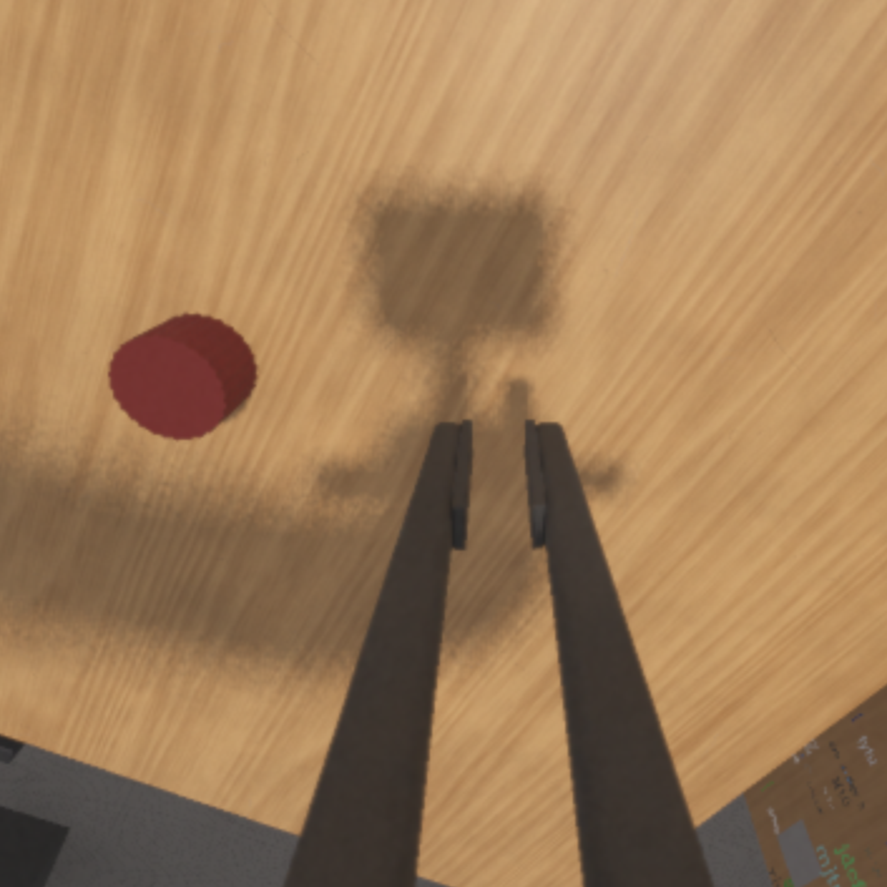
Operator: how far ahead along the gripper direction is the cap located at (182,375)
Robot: About 4.5 centimetres.
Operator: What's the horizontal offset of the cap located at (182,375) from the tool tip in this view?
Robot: Left by 9.2 centimetres.
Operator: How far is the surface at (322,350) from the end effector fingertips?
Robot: About 8.6 centimetres.
